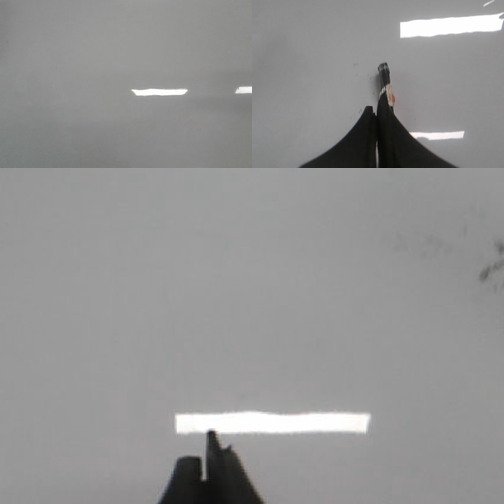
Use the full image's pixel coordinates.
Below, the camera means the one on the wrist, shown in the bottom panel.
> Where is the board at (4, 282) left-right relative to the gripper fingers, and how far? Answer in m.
0.127 m to the left
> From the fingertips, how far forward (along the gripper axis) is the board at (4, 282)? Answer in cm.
25.4 cm
